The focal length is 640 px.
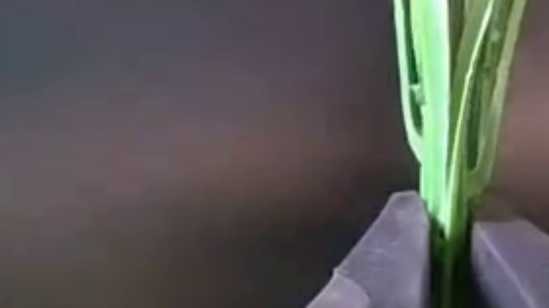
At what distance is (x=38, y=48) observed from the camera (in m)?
0.144

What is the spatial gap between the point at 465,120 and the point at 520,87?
4.1 centimetres

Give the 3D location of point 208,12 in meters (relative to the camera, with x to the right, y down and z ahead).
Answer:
(-0.013, -0.030, 0.137)

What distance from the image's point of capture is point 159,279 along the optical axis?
0.143m

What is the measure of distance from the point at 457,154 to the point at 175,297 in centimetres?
7.4

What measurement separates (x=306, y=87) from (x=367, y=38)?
16 mm

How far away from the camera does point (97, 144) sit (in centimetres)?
14.3

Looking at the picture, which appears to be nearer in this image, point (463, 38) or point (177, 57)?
point (463, 38)

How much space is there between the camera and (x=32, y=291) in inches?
5.83

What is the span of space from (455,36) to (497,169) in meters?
0.047

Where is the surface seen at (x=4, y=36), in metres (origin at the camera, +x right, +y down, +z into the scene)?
(-0.055, -0.025, 0.145)

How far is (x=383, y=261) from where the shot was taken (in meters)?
0.077

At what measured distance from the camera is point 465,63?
0.091m

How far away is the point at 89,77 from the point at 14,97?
1.6 centimetres

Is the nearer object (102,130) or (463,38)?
(463,38)

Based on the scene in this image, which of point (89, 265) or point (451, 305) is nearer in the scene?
point (451, 305)

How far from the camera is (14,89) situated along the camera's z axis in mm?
145

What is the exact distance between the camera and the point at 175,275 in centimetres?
14.2

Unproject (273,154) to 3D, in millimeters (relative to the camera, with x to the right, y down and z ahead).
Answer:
(0, 0, 136)

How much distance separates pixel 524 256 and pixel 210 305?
81 mm

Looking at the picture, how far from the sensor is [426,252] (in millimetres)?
80
